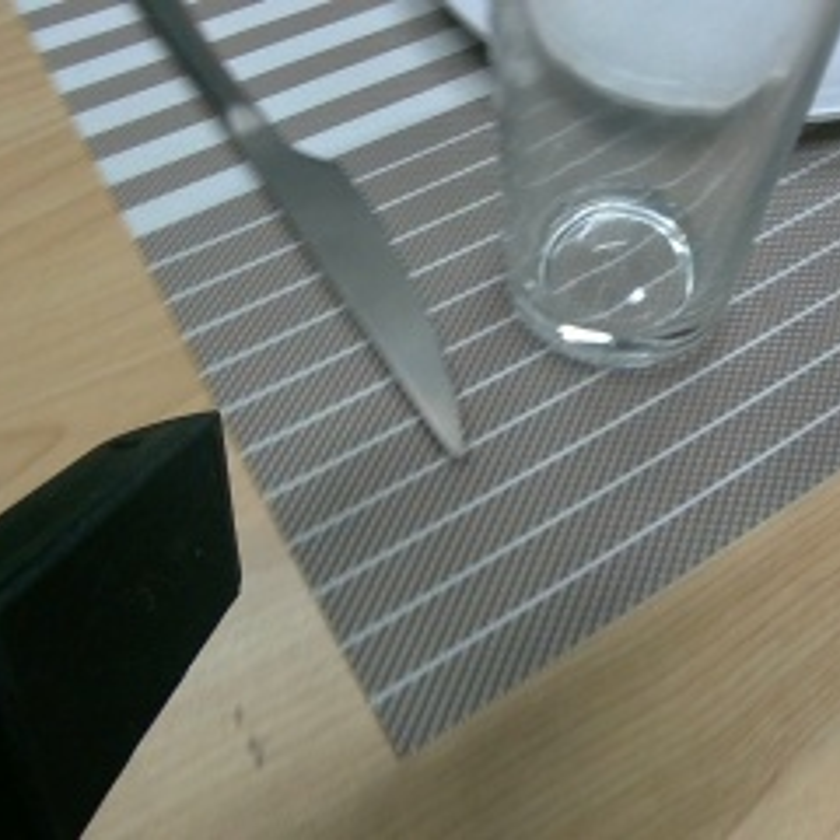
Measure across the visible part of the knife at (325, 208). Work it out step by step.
Actual size ≈ 2.2 cm
Edges: (290, 233), (354, 189)
Apparent size = √((354 − 290)² + (233 − 189)²) = 78 px
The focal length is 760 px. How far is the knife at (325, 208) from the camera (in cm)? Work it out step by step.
Depth = focal length × actual size ÷ apparent size = 760 × 2.2 ÷ 78 = 21.4 cm
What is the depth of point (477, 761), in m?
0.146
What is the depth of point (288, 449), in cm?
17.7
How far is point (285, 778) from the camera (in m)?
0.145
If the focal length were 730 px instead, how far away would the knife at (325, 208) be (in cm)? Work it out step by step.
Depth = focal length × actual size ÷ apparent size = 730 × 2.2 ÷ 78 = 20.6 cm
